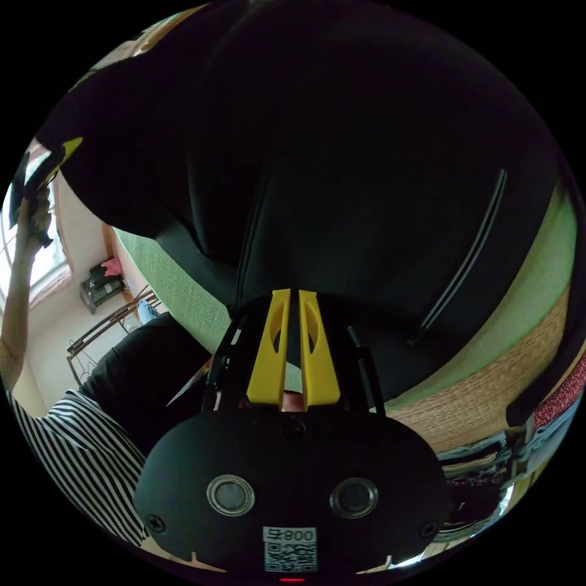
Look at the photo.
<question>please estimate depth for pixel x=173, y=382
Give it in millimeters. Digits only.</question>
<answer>254</answer>
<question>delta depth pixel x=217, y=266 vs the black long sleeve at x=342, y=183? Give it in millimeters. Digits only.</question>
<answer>82</answer>
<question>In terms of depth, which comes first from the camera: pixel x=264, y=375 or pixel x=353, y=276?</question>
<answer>pixel x=264, y=375</answer>
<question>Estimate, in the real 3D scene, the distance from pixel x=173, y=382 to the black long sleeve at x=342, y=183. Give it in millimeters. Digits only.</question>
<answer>381</answer>
